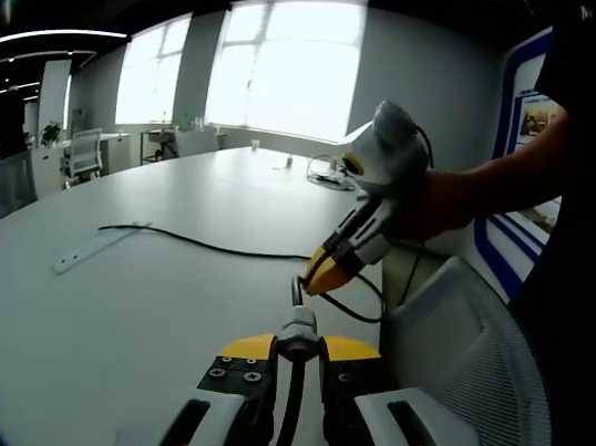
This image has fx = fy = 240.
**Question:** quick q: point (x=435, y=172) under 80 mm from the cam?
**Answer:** nope

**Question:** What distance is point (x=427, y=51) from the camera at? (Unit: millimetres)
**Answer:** 1706

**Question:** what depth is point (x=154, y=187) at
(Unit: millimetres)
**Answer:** 775

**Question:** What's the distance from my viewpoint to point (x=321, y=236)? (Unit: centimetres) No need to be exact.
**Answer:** 63

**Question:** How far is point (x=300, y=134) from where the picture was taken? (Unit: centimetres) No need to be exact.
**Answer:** 251

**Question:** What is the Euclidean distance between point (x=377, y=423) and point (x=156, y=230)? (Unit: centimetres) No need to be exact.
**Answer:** 59

